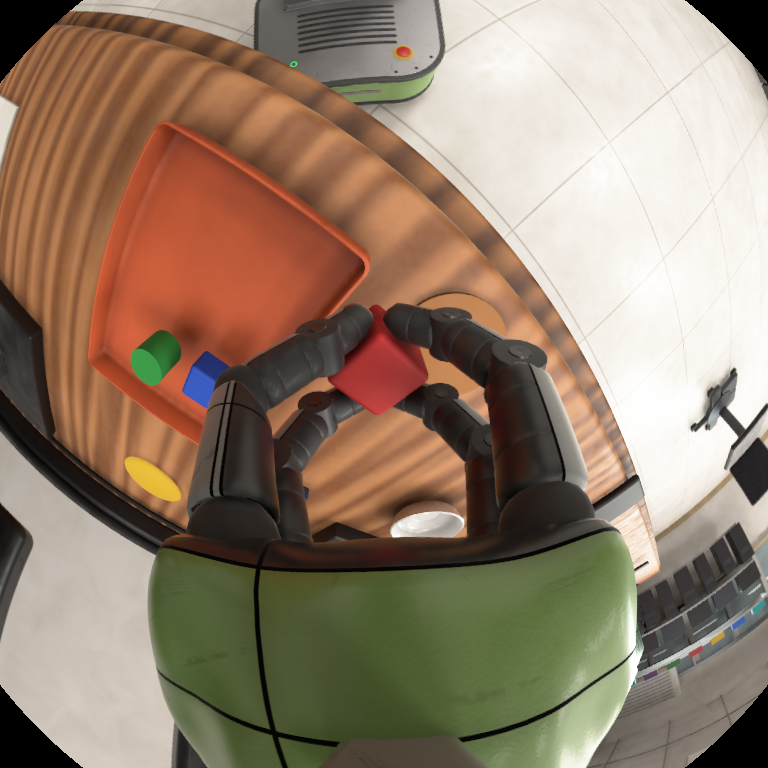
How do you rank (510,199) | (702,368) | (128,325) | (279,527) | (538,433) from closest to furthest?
(538,433) → (279,527) → (128,325) → (510,199) → (702,368)

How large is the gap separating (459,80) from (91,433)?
4.195 feet

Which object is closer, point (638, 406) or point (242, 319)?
point (242, 319)

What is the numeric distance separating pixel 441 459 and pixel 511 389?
11.09 inches

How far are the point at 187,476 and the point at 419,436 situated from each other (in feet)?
1.143

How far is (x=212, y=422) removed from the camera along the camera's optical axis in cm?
6.1

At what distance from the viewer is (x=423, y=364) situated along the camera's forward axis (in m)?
0.125

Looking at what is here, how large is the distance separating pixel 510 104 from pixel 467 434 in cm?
109.6

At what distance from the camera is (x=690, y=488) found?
2.350 meters

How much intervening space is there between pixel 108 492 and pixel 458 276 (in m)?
0.763

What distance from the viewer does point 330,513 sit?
40.2cm

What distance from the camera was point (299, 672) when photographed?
19mm

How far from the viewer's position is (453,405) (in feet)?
0.389

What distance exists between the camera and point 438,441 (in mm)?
314

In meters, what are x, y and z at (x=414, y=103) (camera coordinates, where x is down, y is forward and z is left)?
(-0.852, 0.601, -0.093)

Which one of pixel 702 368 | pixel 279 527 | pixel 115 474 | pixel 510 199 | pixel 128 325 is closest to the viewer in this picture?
pixel 279 527

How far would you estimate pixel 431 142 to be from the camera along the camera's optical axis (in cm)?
68.1

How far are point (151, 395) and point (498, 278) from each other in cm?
36.7

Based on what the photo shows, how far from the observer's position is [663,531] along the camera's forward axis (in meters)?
3.314

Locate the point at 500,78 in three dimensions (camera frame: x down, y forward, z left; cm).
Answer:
(-97.9, 51.8, -37.3)

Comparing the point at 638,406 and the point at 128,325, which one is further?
the point at 638,406

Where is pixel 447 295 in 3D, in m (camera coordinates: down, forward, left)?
(-0.068, 0.216, -0.049)

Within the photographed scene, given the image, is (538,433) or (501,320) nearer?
(538,433)
